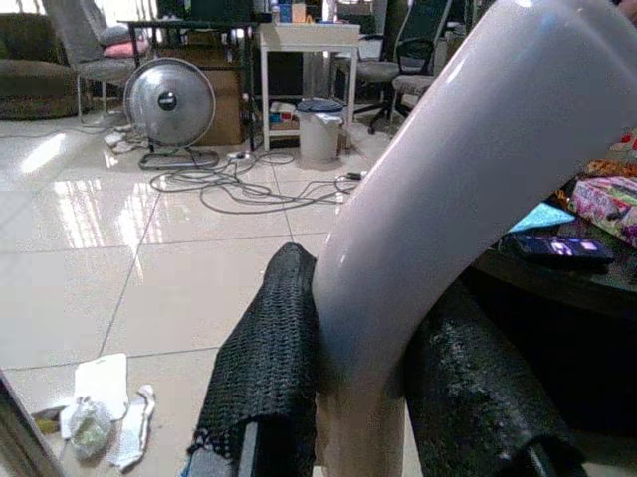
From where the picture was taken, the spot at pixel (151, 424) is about 0.823 m away.
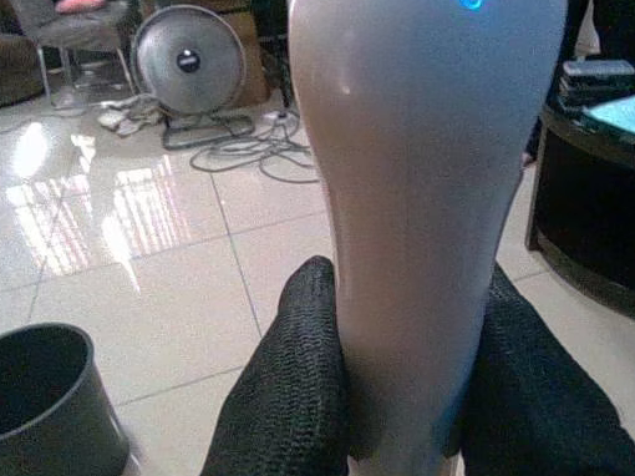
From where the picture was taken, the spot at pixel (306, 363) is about 0.062 m away.
